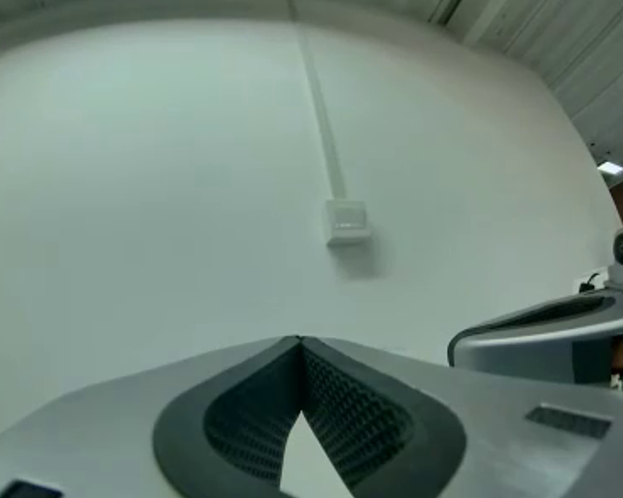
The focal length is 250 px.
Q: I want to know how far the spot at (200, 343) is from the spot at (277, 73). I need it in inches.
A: 28.0 inches.
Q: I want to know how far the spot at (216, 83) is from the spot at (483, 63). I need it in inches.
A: 56.2 inches.
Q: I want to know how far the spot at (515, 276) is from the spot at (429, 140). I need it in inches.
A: 18.4 inches.
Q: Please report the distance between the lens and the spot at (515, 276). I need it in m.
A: 0.621 metres.
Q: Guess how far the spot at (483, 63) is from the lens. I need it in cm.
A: 103.4 centimetres.
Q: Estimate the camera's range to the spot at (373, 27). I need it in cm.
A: 85.0 centimetres.
